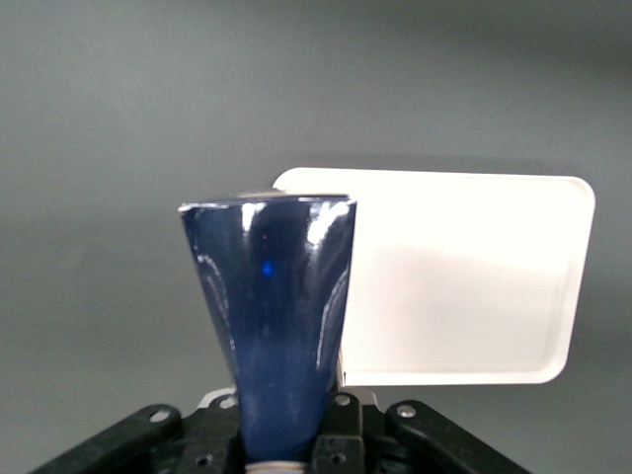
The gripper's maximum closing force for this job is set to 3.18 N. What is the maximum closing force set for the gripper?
3.18 N
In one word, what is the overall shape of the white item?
Rectangular
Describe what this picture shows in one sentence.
A glossy dark blue tapered object stands up between black gripper parts, with a white tray on a plain grey surface behind it.
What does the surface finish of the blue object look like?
It is smooth and glossy, with bright reflections near the top.
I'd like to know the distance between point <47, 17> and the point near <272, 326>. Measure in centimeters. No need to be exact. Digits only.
39
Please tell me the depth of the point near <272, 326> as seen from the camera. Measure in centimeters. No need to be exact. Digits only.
10
